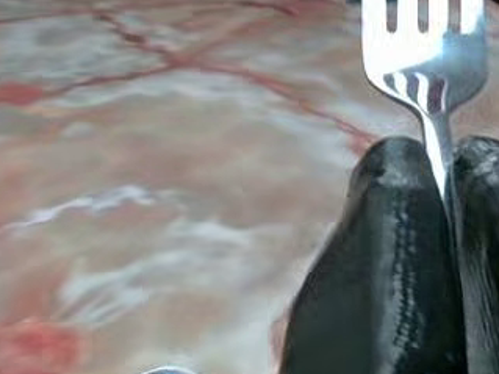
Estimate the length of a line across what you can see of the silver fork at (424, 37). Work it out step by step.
Actual size ≈ 2.3 cm
Endpoints: (361, 41), (483, 35)
Size in pixels = √((483 − 361)² + (41 − 35)²) = 122 px
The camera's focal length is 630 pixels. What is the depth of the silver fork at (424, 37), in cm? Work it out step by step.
Distance from the camera = focal length × actual size / size in pixels = 630 × 2.3 / 122 = 11.9 cm
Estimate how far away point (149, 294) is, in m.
0.25
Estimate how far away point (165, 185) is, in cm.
33.0
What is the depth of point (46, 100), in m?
0.44
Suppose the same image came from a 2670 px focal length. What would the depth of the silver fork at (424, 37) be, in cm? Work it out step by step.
Distance from the camera = focal length × actual size / size in pixels = 2670 × 2.3 / 122 = 50.3 cm
